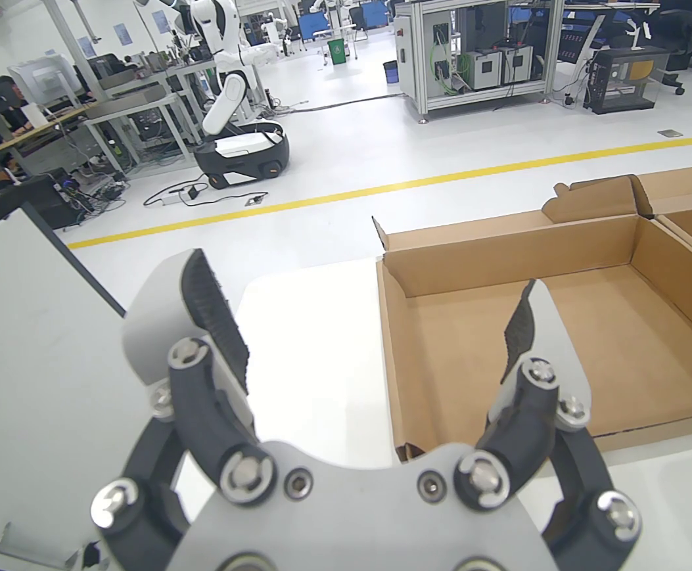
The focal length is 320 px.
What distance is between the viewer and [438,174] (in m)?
2.02

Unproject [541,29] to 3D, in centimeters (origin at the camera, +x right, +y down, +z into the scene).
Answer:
(168.3, -221.5, 237.6)

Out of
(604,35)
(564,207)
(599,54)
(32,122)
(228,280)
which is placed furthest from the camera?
(32,122)

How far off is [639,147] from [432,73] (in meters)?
1.65

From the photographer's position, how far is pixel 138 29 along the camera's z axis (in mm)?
3556

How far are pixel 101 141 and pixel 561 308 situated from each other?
4201mm

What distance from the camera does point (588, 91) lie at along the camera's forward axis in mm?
2280

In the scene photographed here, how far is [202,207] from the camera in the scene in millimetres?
2389

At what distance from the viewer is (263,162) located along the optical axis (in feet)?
7.86

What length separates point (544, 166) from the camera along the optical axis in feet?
5.99

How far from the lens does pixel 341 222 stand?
1.85m

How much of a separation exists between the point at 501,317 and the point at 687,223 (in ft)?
0.83

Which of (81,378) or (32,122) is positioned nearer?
(81,378)

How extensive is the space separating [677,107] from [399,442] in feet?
11.35

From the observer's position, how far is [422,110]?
266.5 cm

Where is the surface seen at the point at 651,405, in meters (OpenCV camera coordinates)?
(0.264, 0.106, 0.248)

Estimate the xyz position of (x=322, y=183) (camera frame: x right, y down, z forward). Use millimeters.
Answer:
(-171, -739, 2256)

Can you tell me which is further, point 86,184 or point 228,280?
point 86,184

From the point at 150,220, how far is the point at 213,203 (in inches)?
20.40

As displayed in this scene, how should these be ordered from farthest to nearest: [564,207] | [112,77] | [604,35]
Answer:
1. [112,77]
2. [604,35]
3. [564,207]

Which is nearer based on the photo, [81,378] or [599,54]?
[81,378]

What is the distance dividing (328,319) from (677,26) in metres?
3.90

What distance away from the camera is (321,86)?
167.18 inches
